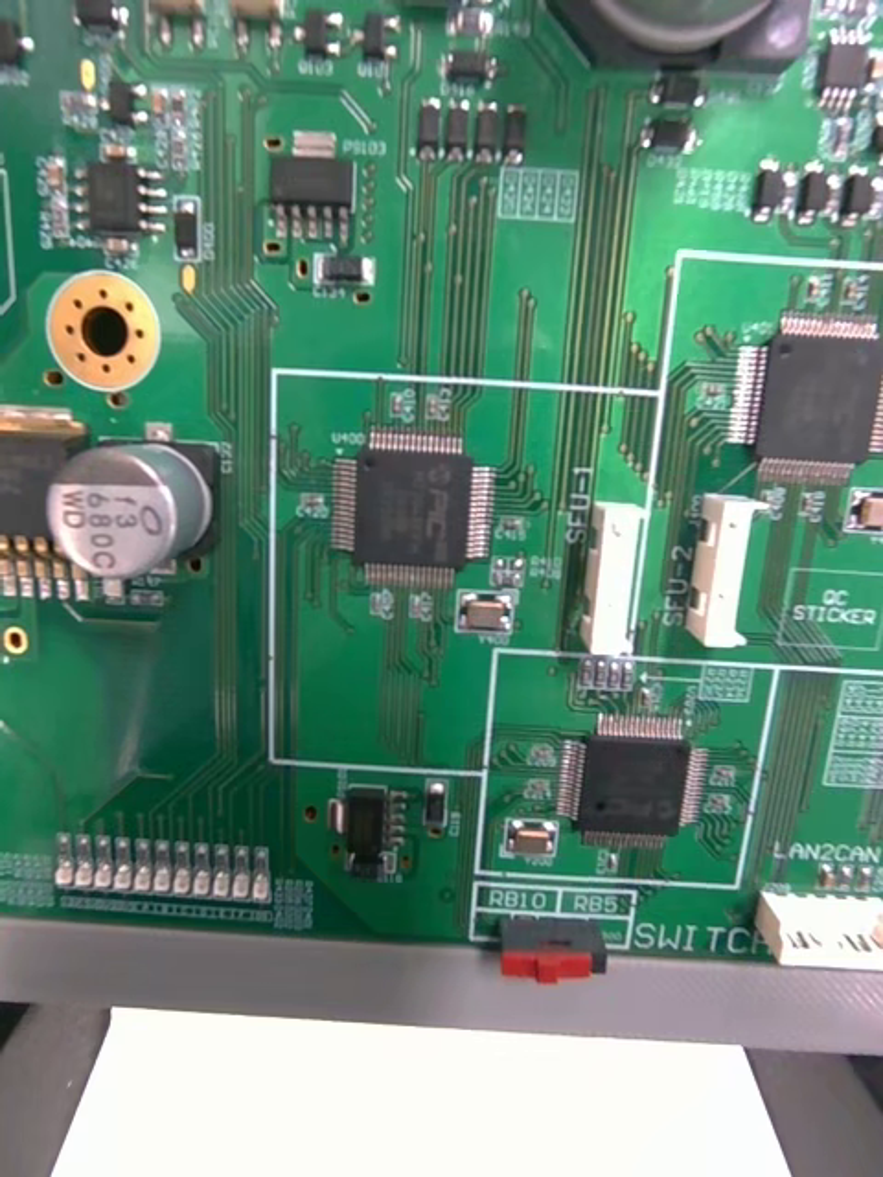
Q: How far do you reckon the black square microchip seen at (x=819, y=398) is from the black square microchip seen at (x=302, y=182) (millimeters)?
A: Approx. 45 millimetres
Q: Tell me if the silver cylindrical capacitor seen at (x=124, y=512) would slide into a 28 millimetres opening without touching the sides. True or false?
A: True
